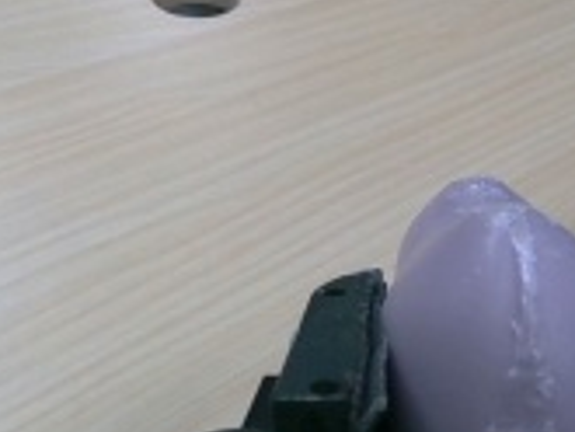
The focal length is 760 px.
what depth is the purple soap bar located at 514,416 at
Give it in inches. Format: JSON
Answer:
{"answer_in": 2.8}
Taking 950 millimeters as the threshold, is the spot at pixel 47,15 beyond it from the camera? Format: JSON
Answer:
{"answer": false}
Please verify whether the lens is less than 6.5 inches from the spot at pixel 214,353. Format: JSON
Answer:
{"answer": false}
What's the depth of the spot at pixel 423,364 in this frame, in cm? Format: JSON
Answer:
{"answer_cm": 8.2}
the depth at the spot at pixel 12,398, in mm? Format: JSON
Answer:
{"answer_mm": 272}
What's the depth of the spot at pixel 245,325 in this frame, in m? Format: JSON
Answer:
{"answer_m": 0.294}
